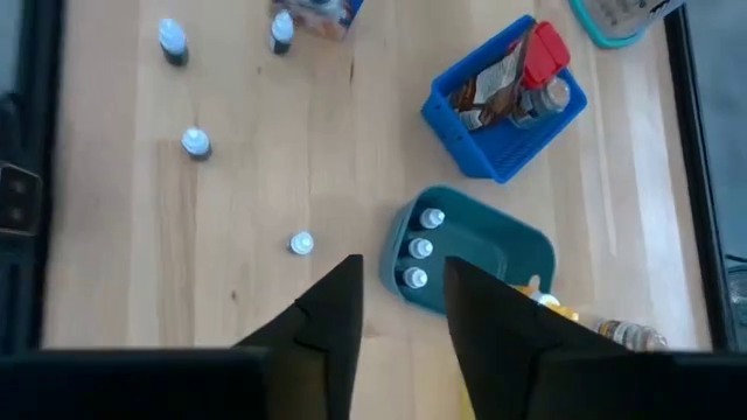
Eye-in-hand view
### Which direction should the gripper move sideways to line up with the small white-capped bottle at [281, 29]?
left

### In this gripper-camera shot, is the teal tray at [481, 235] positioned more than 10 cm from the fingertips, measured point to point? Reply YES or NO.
YES

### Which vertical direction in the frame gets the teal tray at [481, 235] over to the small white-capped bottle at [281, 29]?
up

